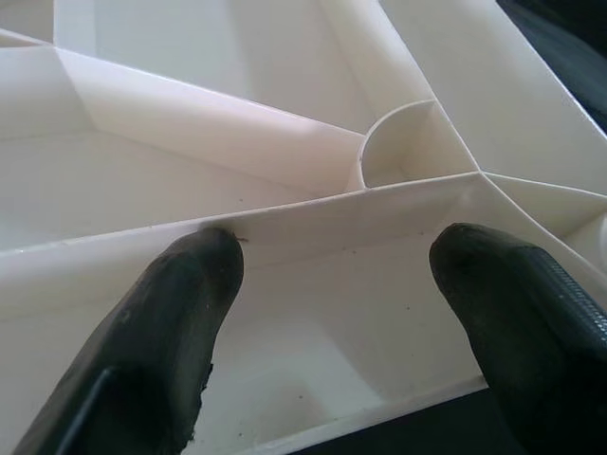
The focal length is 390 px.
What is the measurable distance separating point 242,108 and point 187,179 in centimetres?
3.6

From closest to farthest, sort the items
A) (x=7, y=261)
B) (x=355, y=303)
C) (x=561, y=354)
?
1. (x=561, y=354)
2. (x=7, y=261)
3. (x=355, y=303)

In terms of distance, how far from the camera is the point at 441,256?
0.307 ft

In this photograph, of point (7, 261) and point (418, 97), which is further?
point (418, 97)

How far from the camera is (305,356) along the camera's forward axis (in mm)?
116

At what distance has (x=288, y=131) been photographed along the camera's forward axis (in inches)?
5.22

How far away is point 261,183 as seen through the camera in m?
0.15

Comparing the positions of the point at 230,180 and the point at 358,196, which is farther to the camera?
the point at 230,180

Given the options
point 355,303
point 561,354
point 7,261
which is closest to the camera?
point 561,354

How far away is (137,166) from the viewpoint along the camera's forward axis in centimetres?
14.6

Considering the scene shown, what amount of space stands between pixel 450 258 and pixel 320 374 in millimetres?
53

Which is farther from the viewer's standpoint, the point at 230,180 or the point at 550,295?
the point at 230,180

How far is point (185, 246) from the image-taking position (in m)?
0.08

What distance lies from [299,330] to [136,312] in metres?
0.07

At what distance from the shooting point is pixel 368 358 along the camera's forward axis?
11.6 cm

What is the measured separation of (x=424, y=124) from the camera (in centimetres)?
14.0

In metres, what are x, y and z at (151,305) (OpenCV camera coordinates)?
(-0.025, 0.013, 0.062)

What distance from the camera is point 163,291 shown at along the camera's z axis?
65 mm

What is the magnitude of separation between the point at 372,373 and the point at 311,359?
0.060 ft

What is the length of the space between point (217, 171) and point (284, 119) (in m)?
0.04

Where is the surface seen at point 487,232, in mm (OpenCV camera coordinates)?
(39, 1, 83)

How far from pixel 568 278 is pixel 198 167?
0.12m

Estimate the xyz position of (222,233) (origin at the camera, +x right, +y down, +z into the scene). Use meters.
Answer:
(-0.020, 0.002, 0.093)
